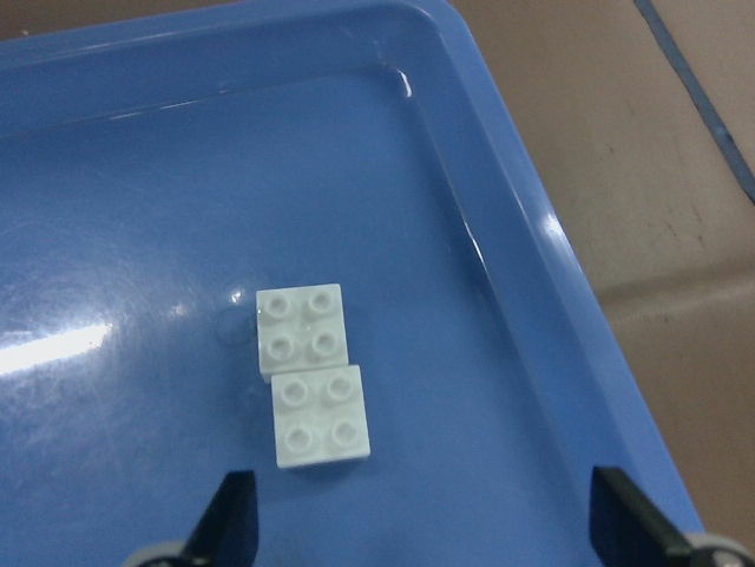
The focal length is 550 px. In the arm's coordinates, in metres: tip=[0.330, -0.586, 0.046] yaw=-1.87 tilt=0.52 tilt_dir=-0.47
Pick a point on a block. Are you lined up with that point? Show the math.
Block: pixel (319, 404)
Spot straight below the gripper: (402, 493)
Error right in the image ≈ -0.031 m
Error up in the image ≈ 0.029 m
Image right, in the arm's axes = (cos(yaw), sin(yaw)) = (cos(-1.87), sin(-1.87)) = (-0.295, -0.956)
Image up, in the arm's axes = (-sin(yaw), cos(yaw)) = (0.956, -0.295)
Move = error right * image right + error up * image up = -0.031 * (-0.295, -0.956) + 0.029 * (0.956, -0.295) = (0.037, 0.021) m
Target = tip + move = (0.330, -0.586) + (0.037, 0.021) = (0.367, -0.565) m
Length of the move = sqrt(0.037^2 + 0.021^2) = 0.043 m
Lined up (within 0.02 m)? 0.043 >= 0.02, so no
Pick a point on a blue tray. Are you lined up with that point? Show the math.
Blue tray: pixel (203, 158)
Spot straight below the gripper: (402, 493)
Error right in the image ≈ -0.087 m
Error up in the image ≈ 0.142 m
Image right, in the arm's axes = (cos(yaw), sin(yaw)) = (cos(-1.87), sin(-1.87)) = (-0.295, -0.956)
Image up, in the arm's axes = (-sin(yaw), cos(yaw)) = (0.956, -0.295)
Move = error right * image right + error up * image up = -0.087 * (-0.295, -0.956) + 0.142 * (0.956, -0.295) = (0.161, 0.041) m
Target = tip + move = (0.330, -0.586) + (0.161, 0.041) = (0.491, -0.545) m
Length of the move = sqrt(0.161^2 + 0.041^2) = 0.166 m
Lined up (within 0.02 m)? 0.166 >= 0.02, so no
